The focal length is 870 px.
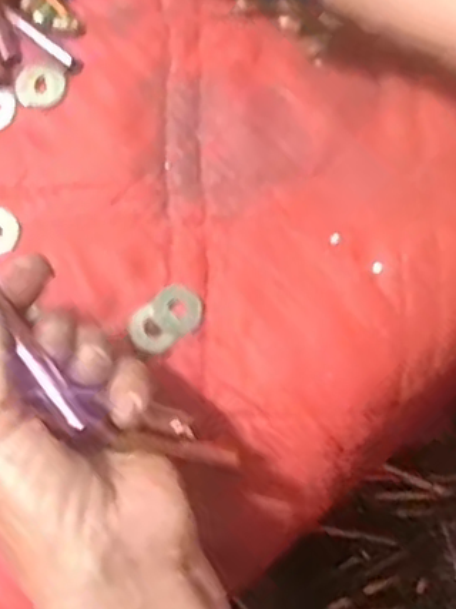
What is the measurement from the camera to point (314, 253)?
0.385m

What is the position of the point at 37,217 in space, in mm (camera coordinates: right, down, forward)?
(-88, -40, 395)

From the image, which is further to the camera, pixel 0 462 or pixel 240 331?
pixel 240 331

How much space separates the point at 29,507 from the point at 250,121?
0.684ft

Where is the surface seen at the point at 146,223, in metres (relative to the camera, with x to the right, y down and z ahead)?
(-0.037, -0.037, 0.392)

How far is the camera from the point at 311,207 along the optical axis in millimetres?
391

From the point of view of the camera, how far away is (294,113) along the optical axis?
0.400 metres

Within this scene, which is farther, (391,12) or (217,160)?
(217,160)

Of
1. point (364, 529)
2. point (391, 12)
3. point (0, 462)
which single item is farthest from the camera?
point (364, 529)

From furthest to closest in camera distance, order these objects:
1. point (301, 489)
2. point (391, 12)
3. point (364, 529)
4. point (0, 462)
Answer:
point (364, 529), point (301, 489), point (391, 12), point (0, 462)

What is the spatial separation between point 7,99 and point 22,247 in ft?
0.247

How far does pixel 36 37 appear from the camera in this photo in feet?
1.344

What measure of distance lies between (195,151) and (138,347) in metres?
0.097

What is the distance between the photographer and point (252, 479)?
0.368 m

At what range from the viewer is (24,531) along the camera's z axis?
27.6 cm

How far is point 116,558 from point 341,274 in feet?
0.541

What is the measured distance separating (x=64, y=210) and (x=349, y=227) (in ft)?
0.426

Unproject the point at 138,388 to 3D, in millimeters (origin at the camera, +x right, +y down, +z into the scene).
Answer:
(-32, 30, 313)

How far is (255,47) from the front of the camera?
1.355 feet

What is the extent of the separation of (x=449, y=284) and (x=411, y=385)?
0.048 metres

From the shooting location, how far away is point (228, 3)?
0.421 meters

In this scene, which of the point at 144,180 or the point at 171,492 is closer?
the point at 171,492

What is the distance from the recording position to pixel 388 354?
379 millimetres
